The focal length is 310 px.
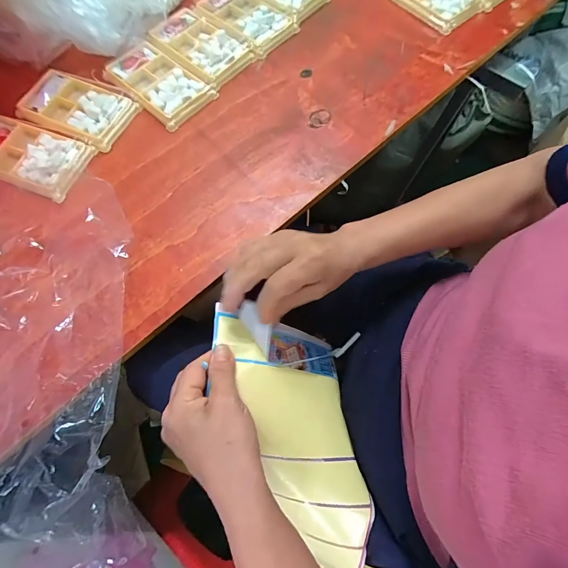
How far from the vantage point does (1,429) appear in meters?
0.259

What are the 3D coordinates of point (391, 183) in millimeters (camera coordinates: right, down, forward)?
(276, -260, 801)

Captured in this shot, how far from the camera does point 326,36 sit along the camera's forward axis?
420mm

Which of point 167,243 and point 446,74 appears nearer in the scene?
point 167,243

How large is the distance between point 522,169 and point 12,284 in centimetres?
50.9

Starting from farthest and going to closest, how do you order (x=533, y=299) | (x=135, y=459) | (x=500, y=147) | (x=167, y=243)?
(x=500, y=147)
(x=135, y=459)
(x=167, y=243)
(x=533, y=299)

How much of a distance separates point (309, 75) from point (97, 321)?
38.6 cm

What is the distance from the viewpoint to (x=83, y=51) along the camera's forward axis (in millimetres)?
390

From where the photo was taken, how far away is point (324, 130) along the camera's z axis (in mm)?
376

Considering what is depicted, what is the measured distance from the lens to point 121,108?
0.374 metres

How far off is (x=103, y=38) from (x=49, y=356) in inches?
15.07

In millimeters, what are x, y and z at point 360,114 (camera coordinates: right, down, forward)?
(94, -208, 381)

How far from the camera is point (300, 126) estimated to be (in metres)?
0.377

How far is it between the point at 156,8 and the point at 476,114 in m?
0.689

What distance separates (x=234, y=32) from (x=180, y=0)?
0.388 feet

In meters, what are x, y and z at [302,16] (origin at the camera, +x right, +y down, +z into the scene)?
(0.026, -0.374, 0.435)

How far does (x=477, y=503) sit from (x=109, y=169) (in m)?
0.437

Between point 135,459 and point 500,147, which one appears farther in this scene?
point 500,147

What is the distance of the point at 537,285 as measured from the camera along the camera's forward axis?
0.189 m

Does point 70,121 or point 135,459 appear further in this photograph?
point 135,459

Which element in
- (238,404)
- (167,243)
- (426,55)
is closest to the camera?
(238,404)

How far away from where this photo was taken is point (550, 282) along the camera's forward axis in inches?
7.28

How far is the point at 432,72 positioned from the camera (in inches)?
15.75
